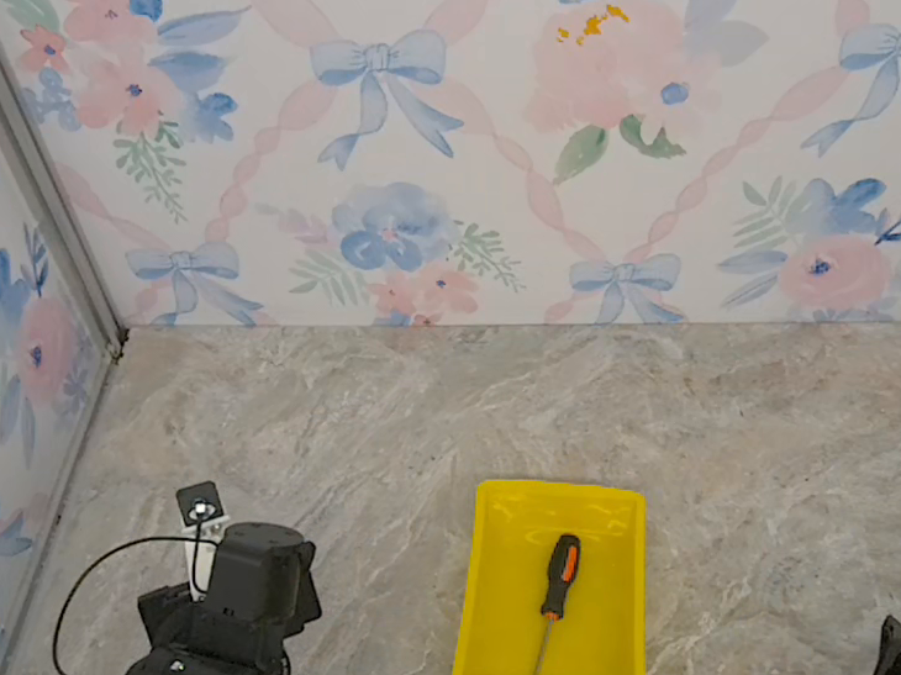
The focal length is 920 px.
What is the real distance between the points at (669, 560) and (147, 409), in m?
0.663
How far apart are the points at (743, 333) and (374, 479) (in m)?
0.528
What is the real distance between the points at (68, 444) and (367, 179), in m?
0.513
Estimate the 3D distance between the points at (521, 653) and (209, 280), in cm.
64.2
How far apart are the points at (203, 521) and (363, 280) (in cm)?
56.1
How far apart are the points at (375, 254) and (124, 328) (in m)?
0.371
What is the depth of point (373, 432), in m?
1.123
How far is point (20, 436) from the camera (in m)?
1.053
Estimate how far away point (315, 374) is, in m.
1.188
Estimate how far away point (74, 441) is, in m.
1.180
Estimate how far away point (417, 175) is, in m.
1.082
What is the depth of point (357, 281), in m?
1.205
